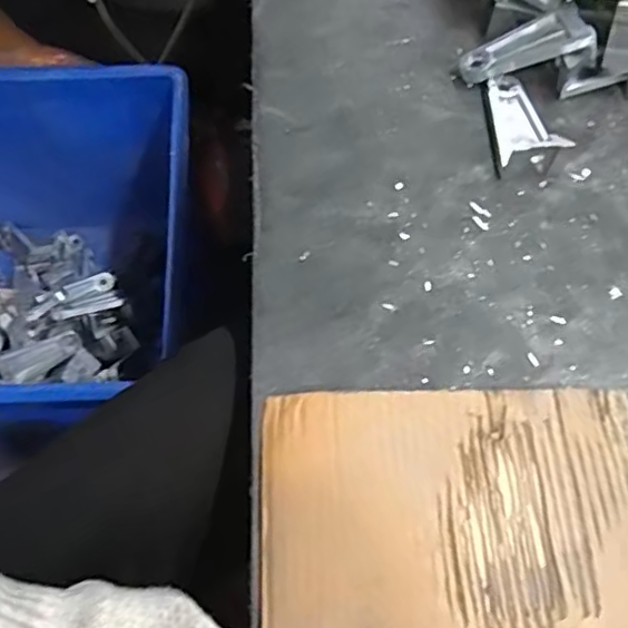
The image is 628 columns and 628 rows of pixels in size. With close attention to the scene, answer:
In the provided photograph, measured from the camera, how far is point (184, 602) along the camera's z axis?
0.306 meters

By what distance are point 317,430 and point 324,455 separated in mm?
15

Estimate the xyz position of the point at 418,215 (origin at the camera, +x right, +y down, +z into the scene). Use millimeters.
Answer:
(71, -68, 455)

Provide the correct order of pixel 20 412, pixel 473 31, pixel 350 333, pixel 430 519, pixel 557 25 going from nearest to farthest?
pixel 430 519, pixel 350 333, pixel 557 25, pixel 473 31, pixel 20 412

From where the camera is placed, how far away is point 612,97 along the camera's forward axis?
0.516m

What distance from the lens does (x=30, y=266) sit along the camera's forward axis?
0.945 meters

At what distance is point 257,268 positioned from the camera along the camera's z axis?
0.428 m

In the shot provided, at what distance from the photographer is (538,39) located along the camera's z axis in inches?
19.77

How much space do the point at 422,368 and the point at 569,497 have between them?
0.107 m

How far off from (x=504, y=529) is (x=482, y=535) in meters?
0.013

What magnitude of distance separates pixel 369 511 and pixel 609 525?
128mm

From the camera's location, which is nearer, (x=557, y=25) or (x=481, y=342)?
(x=481, y=342)

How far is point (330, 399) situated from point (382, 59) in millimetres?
297

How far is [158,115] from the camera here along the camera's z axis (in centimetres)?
80.8

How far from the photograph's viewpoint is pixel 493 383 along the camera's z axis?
395mm

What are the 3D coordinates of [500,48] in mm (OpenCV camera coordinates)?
(144, -205, 513)

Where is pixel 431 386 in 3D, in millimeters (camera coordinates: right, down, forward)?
(70, 43, 394)

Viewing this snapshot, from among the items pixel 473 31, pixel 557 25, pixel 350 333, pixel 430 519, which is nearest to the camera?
pixel 430 519

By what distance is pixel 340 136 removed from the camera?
0.489 meters

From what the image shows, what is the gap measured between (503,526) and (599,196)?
250mm

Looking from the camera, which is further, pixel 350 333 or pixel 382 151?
pixel 382 151

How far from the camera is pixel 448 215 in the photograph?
45.5 centimetres
